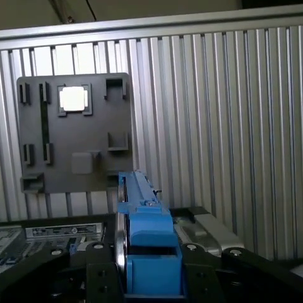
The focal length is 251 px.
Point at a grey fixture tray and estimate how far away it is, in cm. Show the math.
Pixel: (74, 135)
Endpoints: (72, 75), (75, 192)
Apparent size = sqrt((75 - 72)^2 + (192 - 75)^2) = 117 px
Real size ≈ 21.3 cm
Depth = focal length * real size / apparent size = 251 * 21.3 / 117 = 45.7 cm
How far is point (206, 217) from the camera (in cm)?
40.8
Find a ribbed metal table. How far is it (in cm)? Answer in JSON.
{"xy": [231, 126], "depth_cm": 46.7}
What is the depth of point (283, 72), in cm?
46.4
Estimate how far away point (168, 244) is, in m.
0.110
